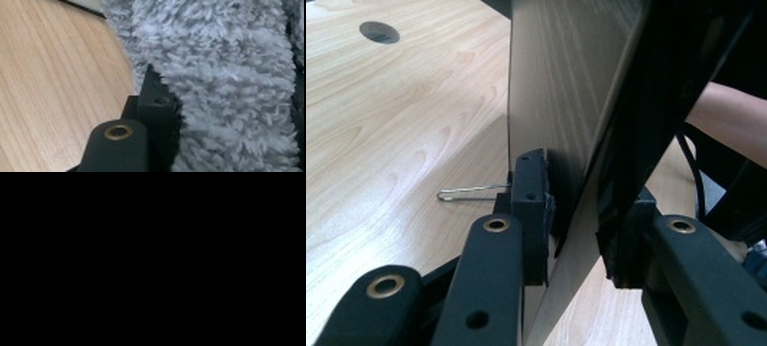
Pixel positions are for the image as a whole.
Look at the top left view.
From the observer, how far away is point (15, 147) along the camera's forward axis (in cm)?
18.4

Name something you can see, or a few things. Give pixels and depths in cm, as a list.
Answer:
- cloth [231,27]: 7.4 cm

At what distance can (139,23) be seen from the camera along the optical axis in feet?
0.27

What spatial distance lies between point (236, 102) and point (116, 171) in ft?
0.10

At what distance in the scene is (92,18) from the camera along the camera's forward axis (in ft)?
0.61

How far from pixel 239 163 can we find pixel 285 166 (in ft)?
0.03

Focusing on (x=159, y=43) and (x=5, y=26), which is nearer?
(x=159, y=43)

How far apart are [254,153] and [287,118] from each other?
1.1 centimetres

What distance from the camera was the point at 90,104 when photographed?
6.84 inches

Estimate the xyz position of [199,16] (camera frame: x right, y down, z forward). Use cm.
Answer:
(1.1, -1.5, 7.5)

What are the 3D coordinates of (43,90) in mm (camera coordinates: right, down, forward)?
(-55, 2, 187)

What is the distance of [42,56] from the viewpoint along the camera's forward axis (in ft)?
0.63

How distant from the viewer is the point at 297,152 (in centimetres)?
7.4

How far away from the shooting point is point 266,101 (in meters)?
0.07

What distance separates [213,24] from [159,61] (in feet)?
0.05

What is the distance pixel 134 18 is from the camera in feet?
0.28

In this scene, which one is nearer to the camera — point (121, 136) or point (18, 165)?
point (121, 136)
